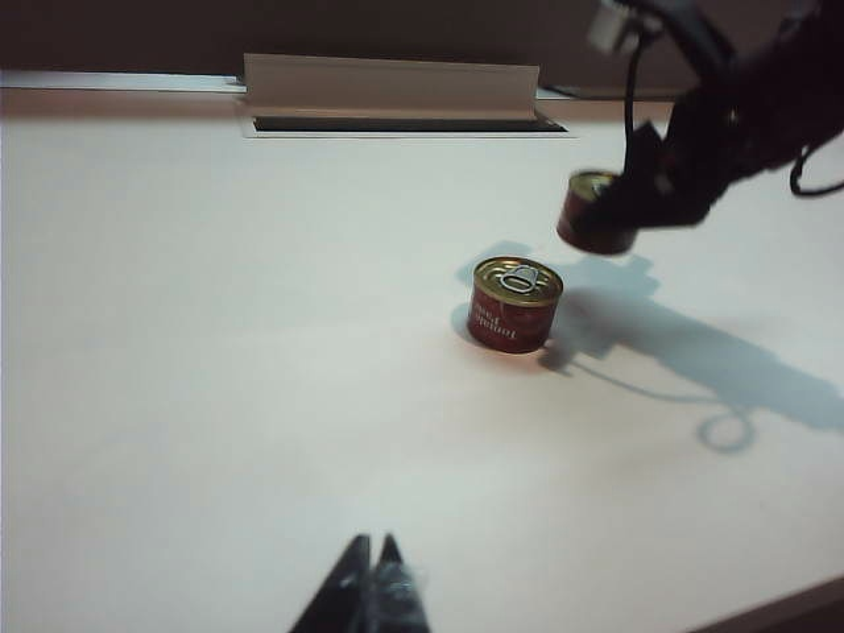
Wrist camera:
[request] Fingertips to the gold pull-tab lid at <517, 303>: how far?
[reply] 10.2 inches.
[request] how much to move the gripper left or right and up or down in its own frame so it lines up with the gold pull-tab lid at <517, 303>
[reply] Right by 2.2 inches; down by 3.2 inches.
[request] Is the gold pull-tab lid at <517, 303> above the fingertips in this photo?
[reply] Yes.
